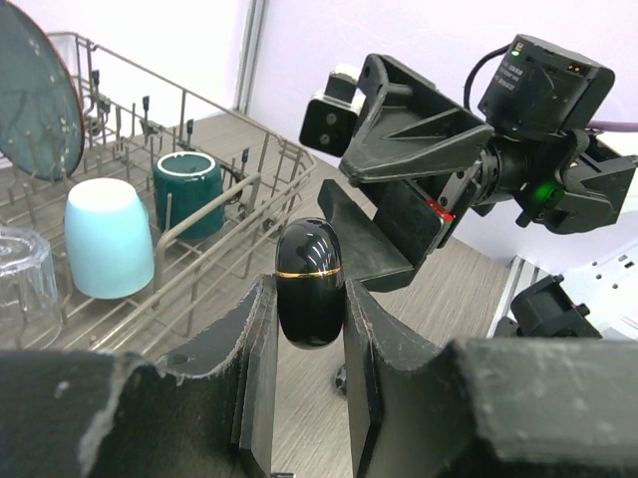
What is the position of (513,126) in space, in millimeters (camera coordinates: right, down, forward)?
(129, -76, 258)

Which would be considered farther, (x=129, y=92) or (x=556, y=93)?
(x=129, y=92)

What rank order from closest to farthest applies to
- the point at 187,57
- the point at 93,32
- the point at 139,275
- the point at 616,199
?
the point at 616,199
the point at 139,275
the point at 93,32
the point at 187,57

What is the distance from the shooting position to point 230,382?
66 mm

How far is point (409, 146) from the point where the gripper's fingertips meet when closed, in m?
0.086

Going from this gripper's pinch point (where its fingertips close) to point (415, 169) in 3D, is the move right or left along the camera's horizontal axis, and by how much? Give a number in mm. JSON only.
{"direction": "right", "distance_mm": 47}

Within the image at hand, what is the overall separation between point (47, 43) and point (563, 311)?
2.063 ft

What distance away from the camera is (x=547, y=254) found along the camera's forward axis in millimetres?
745

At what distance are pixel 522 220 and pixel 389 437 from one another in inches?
11.53

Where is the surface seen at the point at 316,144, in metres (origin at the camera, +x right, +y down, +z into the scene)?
(-0.003, -0.078, 0.316)

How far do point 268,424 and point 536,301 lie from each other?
435 millimetres

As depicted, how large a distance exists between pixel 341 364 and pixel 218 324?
1.299 feet

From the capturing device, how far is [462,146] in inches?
7.30

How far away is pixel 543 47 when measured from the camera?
23.9 centimetres

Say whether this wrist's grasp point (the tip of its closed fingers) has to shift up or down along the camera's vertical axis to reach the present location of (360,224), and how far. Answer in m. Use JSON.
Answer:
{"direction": "up", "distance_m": 0.029}

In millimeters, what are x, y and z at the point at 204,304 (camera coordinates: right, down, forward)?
(-142, 78, 482)

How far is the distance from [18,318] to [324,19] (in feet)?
2.424

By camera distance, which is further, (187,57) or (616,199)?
(187,57)

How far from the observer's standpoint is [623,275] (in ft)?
1.328

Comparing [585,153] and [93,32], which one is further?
[93,32]

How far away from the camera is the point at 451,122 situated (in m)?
0.202

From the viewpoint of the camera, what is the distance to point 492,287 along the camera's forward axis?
0.674 meters

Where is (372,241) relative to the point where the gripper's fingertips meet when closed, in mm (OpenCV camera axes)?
(37, -18, 103)

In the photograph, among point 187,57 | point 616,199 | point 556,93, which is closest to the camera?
point 556,93

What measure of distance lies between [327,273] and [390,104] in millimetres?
133

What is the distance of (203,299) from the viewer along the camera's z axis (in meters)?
0.487

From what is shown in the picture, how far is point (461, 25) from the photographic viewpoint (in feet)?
2.144
